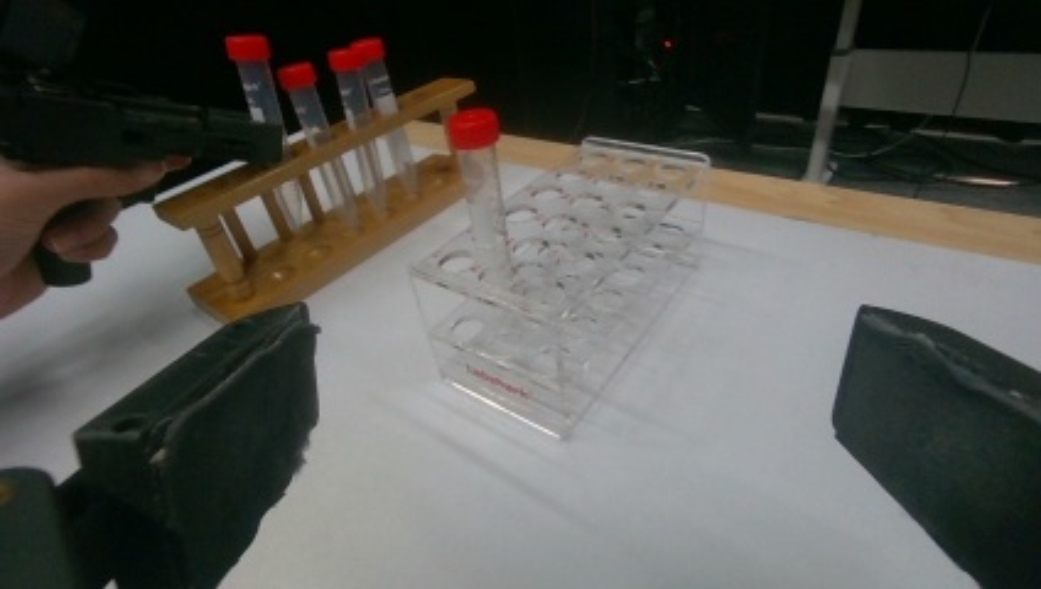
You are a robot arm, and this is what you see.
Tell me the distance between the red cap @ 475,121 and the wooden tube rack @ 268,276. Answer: About 21.3 cm.
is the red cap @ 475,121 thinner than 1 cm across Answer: no
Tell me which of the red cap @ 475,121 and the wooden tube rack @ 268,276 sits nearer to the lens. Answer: Going with the red cap.
